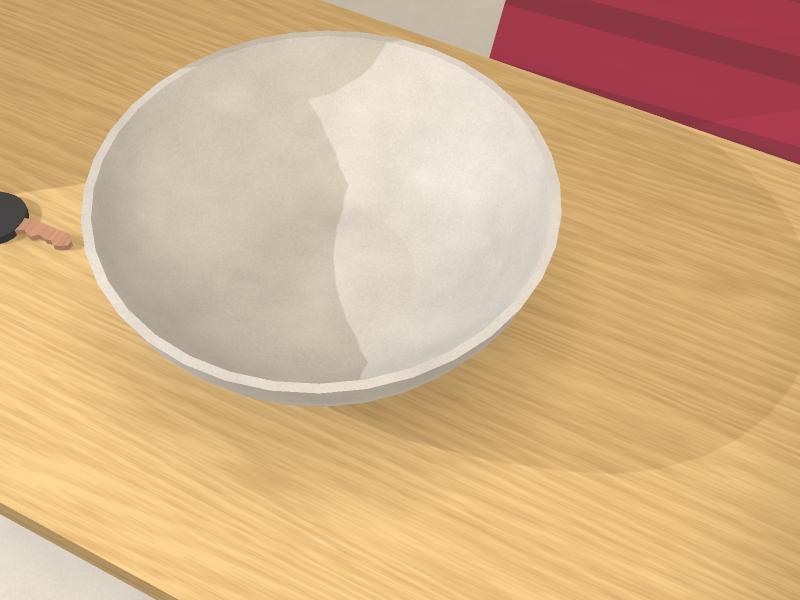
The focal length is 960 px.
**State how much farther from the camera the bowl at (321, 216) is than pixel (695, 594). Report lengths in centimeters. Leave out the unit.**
7.5

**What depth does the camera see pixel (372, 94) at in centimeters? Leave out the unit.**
35.3

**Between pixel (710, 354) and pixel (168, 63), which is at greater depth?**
pixel (168, 63)

